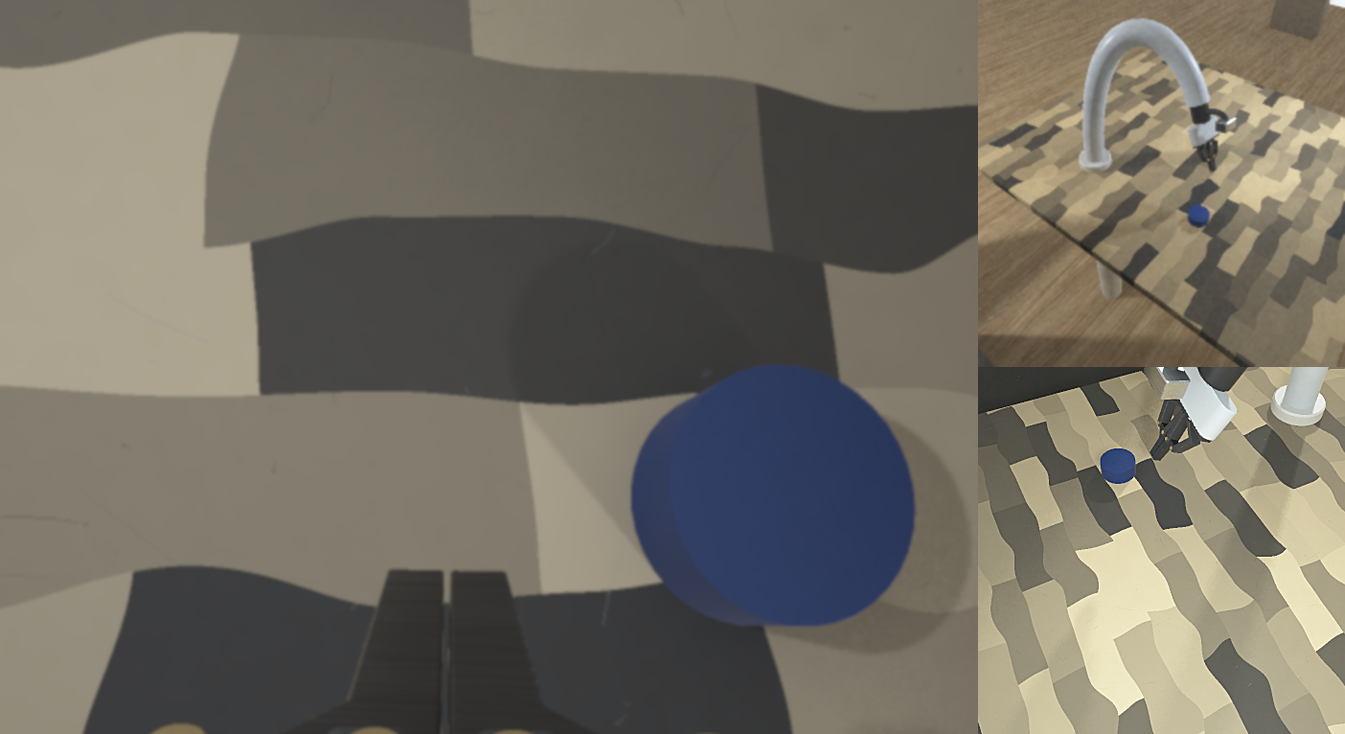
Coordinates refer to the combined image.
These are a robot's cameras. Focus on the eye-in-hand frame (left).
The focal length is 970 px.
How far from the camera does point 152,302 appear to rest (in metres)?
0.203

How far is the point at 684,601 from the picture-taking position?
0.683ft

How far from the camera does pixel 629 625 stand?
8.12 inches

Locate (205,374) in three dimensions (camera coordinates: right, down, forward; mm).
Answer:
(-60, 2, 201)

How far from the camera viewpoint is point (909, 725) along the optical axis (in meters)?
0.213

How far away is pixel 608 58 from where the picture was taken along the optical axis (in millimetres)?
240

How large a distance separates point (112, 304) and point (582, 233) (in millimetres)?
106

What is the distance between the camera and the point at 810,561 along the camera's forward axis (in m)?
0.194

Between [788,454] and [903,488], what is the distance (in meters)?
0.025

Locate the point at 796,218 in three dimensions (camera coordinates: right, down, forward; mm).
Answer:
(75, -36, 239)

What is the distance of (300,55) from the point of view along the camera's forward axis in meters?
0.224

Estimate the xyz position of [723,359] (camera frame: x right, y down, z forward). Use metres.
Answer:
(0.054, -0.002, 0.226)

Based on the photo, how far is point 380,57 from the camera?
22.8 cm

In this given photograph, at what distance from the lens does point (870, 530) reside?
7.79 inches

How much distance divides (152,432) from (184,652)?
4.4 centimetres

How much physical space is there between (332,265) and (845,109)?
5.37 inches
